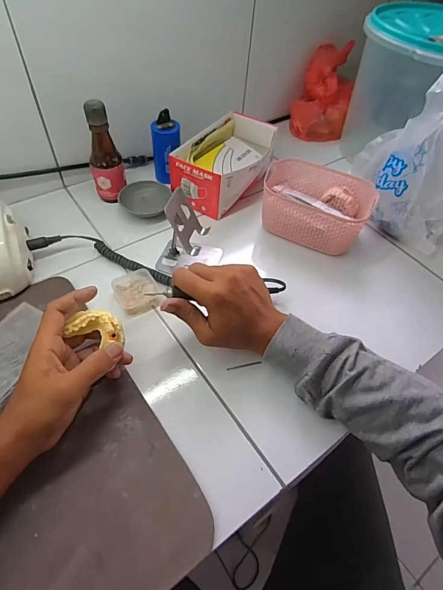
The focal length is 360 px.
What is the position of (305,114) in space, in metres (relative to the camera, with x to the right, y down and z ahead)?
(0.182, -0.391, 0.775)

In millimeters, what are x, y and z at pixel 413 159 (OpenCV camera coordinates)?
(265, -187, 493)

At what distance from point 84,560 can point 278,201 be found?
491mm

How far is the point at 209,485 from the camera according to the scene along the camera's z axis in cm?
36.5

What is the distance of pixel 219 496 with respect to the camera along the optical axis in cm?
36.1

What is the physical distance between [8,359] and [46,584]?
0.225 metres

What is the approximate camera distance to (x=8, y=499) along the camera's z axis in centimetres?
34.2

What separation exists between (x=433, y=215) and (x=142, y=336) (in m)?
0.484

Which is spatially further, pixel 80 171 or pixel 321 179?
pixel 80 171

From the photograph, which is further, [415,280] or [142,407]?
[415,280]

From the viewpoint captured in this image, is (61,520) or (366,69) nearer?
(61,520)

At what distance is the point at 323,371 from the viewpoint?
15.45 inches

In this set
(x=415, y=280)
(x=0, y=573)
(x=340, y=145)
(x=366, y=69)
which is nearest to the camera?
(x=0, y=573)

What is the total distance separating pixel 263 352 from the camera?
1.386ft

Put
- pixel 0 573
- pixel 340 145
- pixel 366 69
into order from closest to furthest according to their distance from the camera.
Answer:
1. pixel 0 573
2. pixel 366 69
3. pixel 340 145

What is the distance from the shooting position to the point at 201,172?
0.564m

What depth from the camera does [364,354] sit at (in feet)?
1.311

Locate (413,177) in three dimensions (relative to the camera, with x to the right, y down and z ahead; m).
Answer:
(0.276, -0.168, 0.512)

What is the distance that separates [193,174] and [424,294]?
406 mm

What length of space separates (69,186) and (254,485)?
0.568 meters

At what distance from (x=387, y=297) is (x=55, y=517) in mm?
528

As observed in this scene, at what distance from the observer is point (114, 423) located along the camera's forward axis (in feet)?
1.296

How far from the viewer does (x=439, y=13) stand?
673 mm
